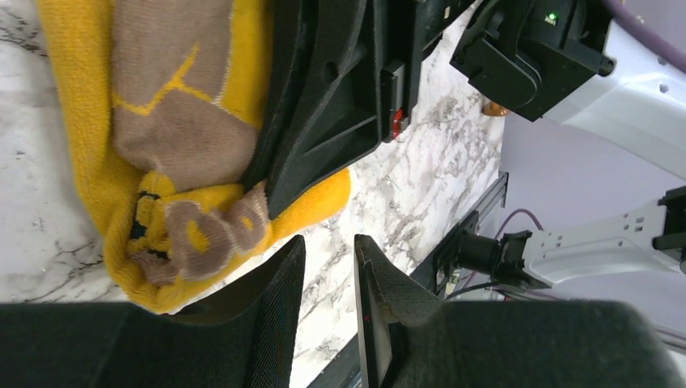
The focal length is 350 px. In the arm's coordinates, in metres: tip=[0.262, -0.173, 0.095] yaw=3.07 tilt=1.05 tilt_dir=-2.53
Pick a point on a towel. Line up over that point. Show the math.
Towel: pixel (163, 64)
Going straight down, the gripper lands at: (207, 204)
Gap right in the image: about -0.024 m
Gap up in the image: about 0.072 m
Image right, in the arm's axes = (cos(yaw), sin(yaw)) = (cos(3.07), sin(3.07)) = (-0.997, 0.072)
Image up, in the arm's axes = (-sin(yaw), cos(yaw)) = (-0.072, -0.997)
Move = gap right * image right + gap up * image up = -0.024 * (-0.997, 0.072) + 0.072 * (-0.072, -0.997) = (0.019, -0.074) m
Goal = tip + move = (0.262, -0.173) + (0.019, -0.074) = (0.281, -0.247) m
Distance to move = sqrt(0.019^2 + (-0.074)^2) = 0.076 m
Lined up already (within 0.02 m)? 0.076 >= 0.02, so no
